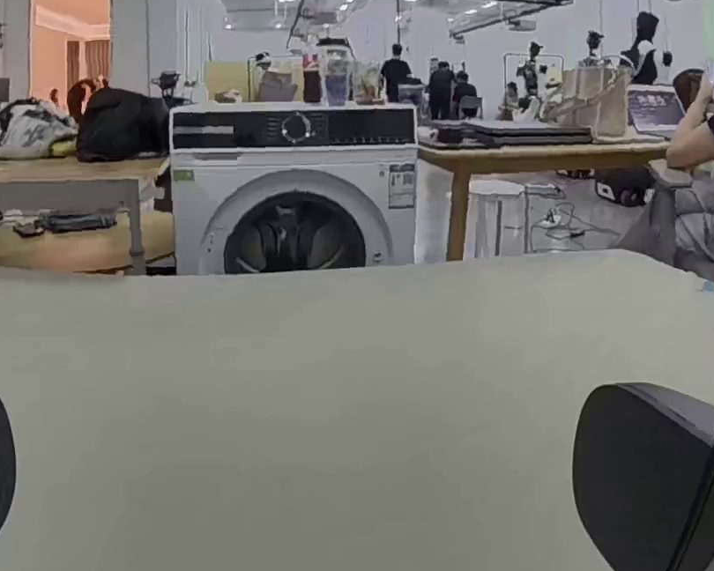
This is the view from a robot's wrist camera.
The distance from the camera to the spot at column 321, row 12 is 7.010 meters.
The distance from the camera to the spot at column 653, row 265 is 0.866 meters.
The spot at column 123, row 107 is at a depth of 0.982 meters.
